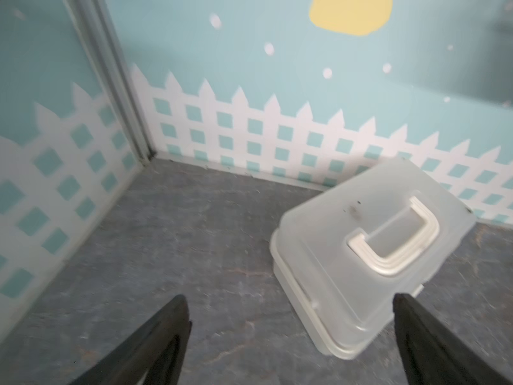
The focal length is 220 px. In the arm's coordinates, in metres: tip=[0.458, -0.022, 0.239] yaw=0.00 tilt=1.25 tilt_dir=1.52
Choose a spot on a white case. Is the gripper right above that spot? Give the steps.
White case: at (361, 259)
Spot straight below the gripper: (259, 374)
Error right in the image ≈ 0.093 m
Error up in the image ≈ 0.077 m
Image right, in the arm's axes = (cos(yaw), sin(yaw)) = (cos(0.00), sin(0.00)) = (1.000, 0.000)
Image up, in the arm's axes = (-sin(yaw), cos(yaw)) = (0.000, 1.000)
Move = error right × image right + error up × image up = 0.093 × (1.000, 0.000) + 0.077 × (0.000, 1.000) = (0.093, 0.077) m
New position = tip + move = (0.458, -0.022) + (0.093, 0.077) = (0.551, 0.055) m
Length of the move = √(0.093² + 0.077²) = 0.121 m
Lined up (within 0.02 m)? 0.121 ≥ 0.02, so no
